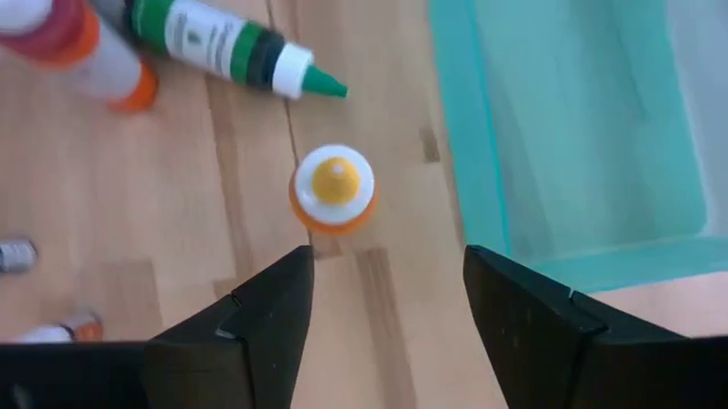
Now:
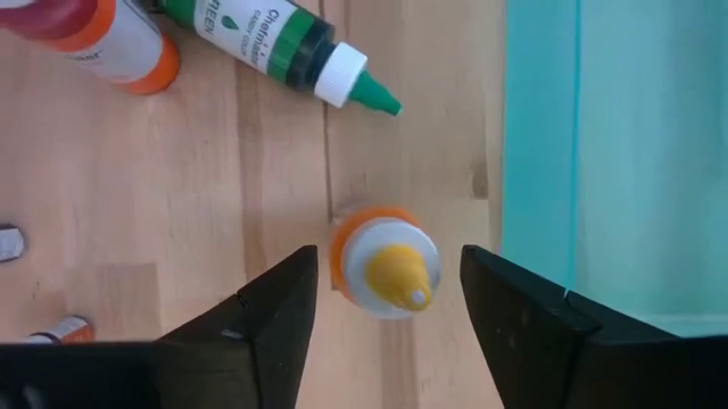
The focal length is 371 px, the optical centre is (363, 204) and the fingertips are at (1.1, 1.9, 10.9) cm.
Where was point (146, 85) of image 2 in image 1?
[130, 104]
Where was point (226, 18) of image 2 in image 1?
[191, 36]
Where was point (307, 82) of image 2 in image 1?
[265, 80]
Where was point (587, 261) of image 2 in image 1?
[541, 207]
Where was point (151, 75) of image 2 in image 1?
[134, 95]
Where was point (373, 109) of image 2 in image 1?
[327, 96]
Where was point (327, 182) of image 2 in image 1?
[296, 166]
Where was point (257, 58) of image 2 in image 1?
[221, 67]
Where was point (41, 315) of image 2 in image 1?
[54, 311]
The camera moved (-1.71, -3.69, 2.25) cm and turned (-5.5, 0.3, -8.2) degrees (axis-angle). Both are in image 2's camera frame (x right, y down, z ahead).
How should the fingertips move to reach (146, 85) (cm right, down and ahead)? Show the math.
Match in image 1: (130, 104)
Lens distortion: small
Without the rotation = (130, 104) rotated by (5.5, -0.3, 8.2) degrees = (139, 30)
Disparity in y = 30 - 85 = -55 px
Pixels from centre = 30 - 204 = -174 px
Depth = (focal length * move down - pixels from centre * move ahead) / disparity = (371 * (-3.69) - (-174) * 2.25) / (-55) = (-1368.99 - (-391.5)) / (-55) = -977.49 / (-55) = 17.8 cm
Right of the camera ≈ -10.6 cm
Down from the camera ≈ -5.8 cm
From the fingertips = (right, down, depth) - fingertips = (-10.6, -5.8, 17.8) - (1.1, 1.9, 10.9) = (-11.7, -7.7, 6.9) cm
Between the fingers? no
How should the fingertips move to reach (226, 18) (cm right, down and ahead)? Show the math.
Match in image 1: (191, 36)
Lens distortion: small
Without the rotation = (191, 36) rotated by (5.5, -0.3, 8.2) degrees = (209, -34)
Disparity in y = -34 - 18 = -52 px
Pixels from centre = -34 - 204 = -238 px
Depth = (focal length * move down - pixels from centre * move ahead) / disparity = (371 * (-3.69) - (-238) * 2.25) / (-52) = (-1368.99 - (-535.5)) / (-52) = -833.49 / (-52) = 16.0 cm
Right of the camera = (x - centre x) * depth / focal length = (226 - 363) * 16.0 / 371 = -5.9 cm
Down from the camera = (y - centre y) * depth / focal length = (18 - 204) * 16.0 / 371 = -8.0 cm
From the fingertips = (right, down, depth) - fingertips = (-5.9, -8.0, 16.0) - (1.1, 1.9, 10.9) = (-7.0, -9.9, 5.1) cm
Between the fingers? no
